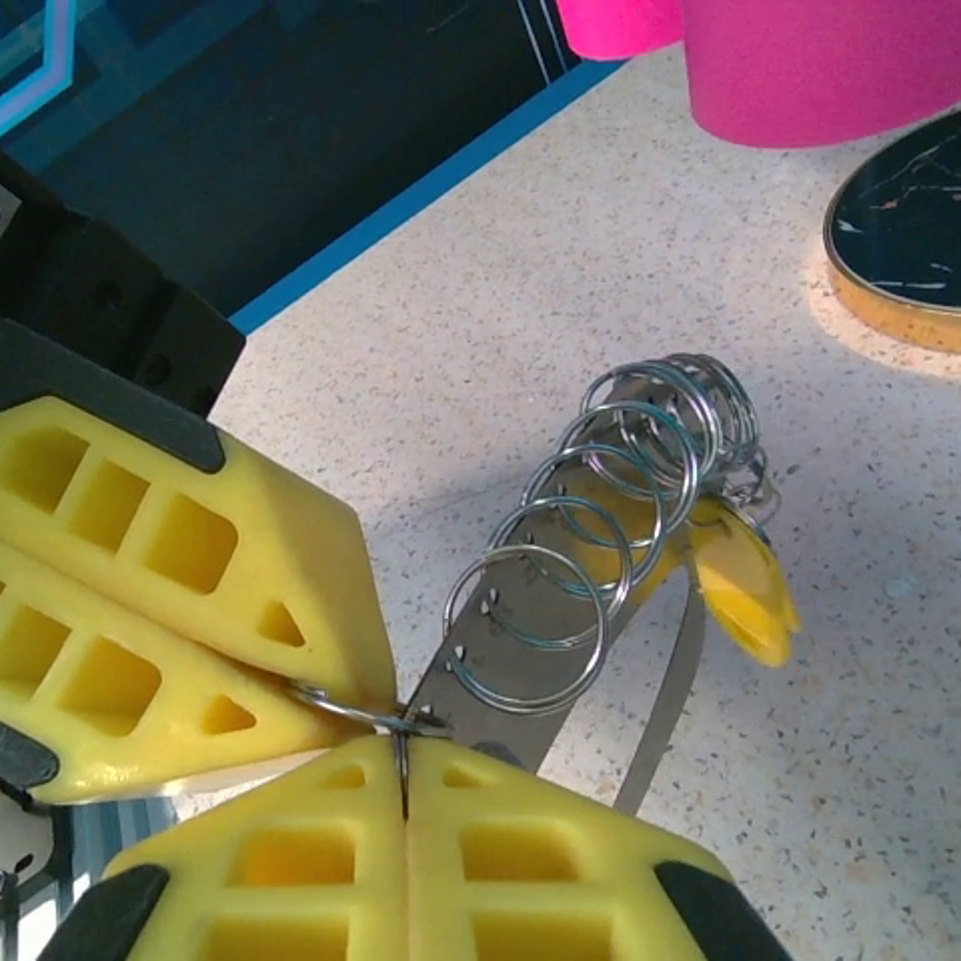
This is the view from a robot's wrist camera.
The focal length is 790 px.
If the gripper moves 14 cm in the direction it points, is it still short of the yellow-tagged key @ (749, 581), or not? Return JSON.
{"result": false}

The yellow-tagged key @ (749, 581), left or right of the fingertips, and how much, in cm? Round it. Return JSON. Positive means left.
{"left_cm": -7}

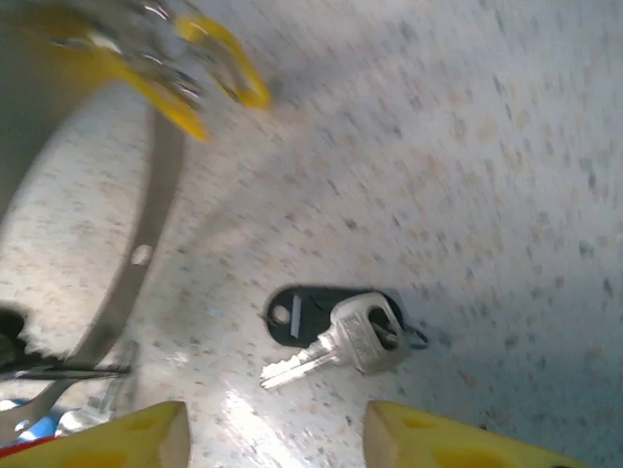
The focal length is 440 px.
If the gripper moves 10 cm in the direction it points, is it still short of the black-tagged key @ (340, 331), or not? Return JSON.
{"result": false}

The black-tagged key @ (340, 331), left or right of the fingertips, and how much, in cm? Round it. Return JSON. Count left as positive.
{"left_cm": -2}

